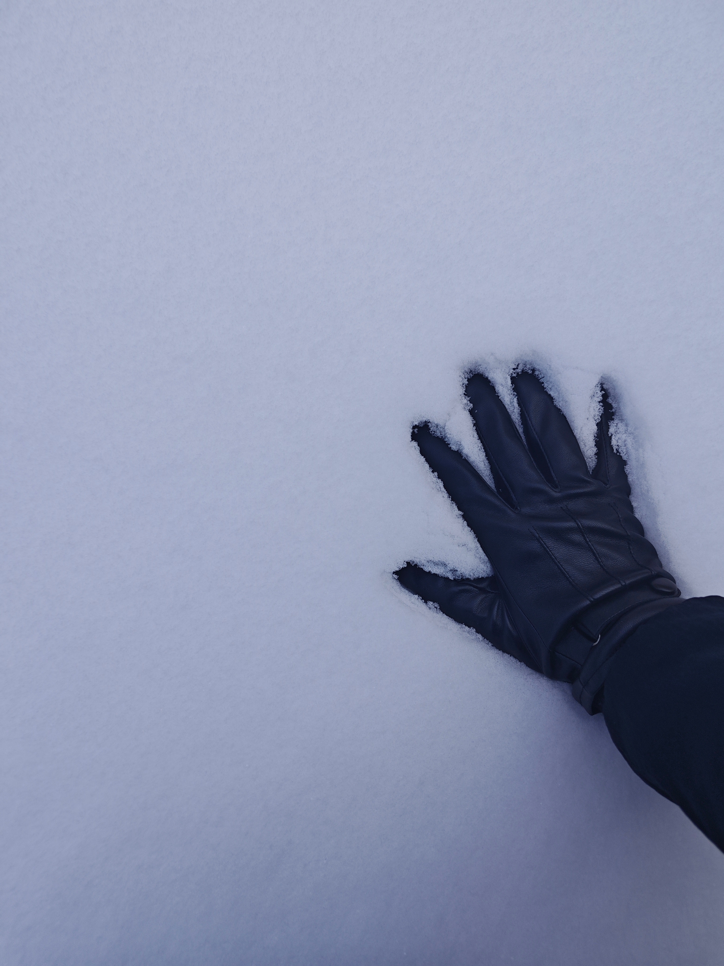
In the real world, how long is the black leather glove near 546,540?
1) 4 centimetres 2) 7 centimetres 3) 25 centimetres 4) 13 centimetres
3
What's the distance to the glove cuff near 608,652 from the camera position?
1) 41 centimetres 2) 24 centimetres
1
